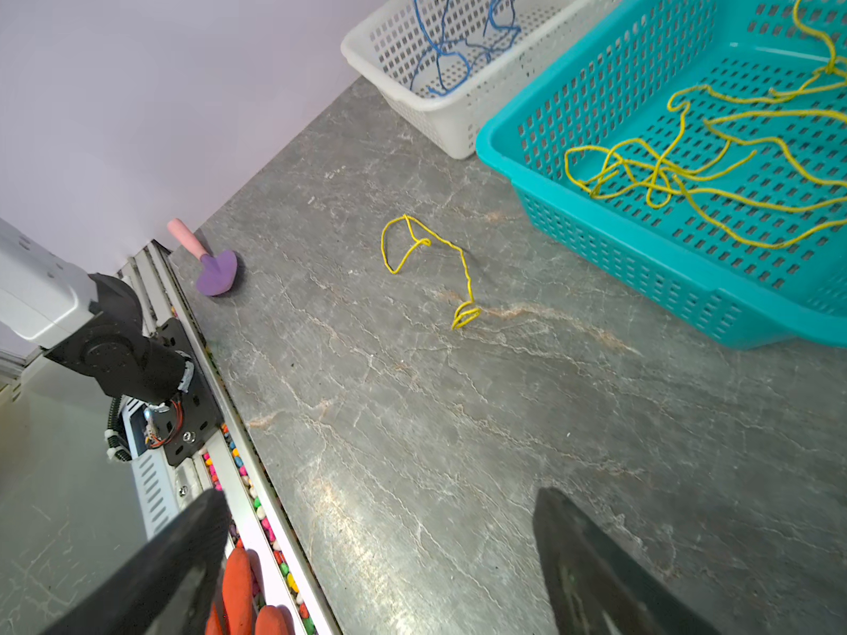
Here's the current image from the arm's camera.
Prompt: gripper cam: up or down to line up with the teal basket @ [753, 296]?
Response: Go up to aim at the teal basket.

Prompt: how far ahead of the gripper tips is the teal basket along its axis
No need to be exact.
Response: Roughly 10cm.

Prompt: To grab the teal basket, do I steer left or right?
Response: Easy: right.

